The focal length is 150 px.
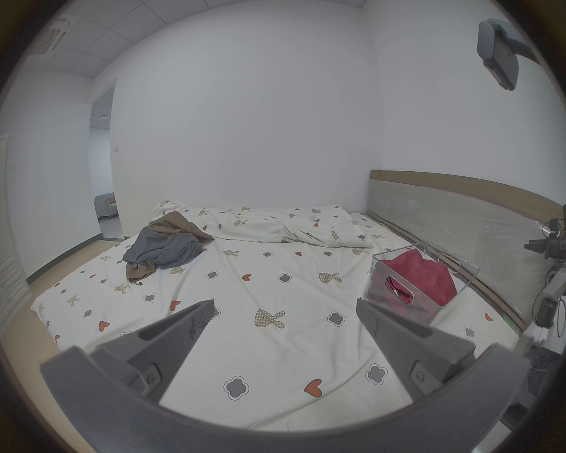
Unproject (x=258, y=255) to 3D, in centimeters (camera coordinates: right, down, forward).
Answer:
(-11.2, 12.8, 69.8)

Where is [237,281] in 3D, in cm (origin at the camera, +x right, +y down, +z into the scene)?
(-16.4, 19.3, 52.1)

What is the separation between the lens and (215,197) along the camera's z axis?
1.319 m

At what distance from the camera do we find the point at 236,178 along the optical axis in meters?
1.265

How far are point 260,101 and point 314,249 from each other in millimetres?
1230

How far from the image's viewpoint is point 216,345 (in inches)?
11.25

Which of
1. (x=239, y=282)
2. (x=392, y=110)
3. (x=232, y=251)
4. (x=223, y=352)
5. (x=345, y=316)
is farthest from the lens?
(x=392, y=110)

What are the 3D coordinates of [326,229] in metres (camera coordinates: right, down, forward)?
(0.236, 0.008, 0.813)

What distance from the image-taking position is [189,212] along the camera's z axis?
1117 mm

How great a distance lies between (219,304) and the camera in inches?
16.19

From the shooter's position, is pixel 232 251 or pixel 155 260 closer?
pixel 155 260

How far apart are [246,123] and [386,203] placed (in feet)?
4.224

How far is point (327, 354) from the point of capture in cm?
26.7

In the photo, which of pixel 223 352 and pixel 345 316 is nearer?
pixel 223 352

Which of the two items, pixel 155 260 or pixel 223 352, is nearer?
pixel 223 352

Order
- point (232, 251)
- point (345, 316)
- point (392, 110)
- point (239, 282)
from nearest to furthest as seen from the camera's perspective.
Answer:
point (345, 316) → point (239, 282) → point (232, 251) → point (392, 110)

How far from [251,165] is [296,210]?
1.767 ft

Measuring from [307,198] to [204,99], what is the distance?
1293 millimetres

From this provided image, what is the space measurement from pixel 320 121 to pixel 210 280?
1358 millimetres

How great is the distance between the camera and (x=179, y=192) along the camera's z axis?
1.301 m

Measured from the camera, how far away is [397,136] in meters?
0.974

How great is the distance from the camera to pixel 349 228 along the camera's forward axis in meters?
0.822

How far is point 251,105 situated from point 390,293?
58.35 inches
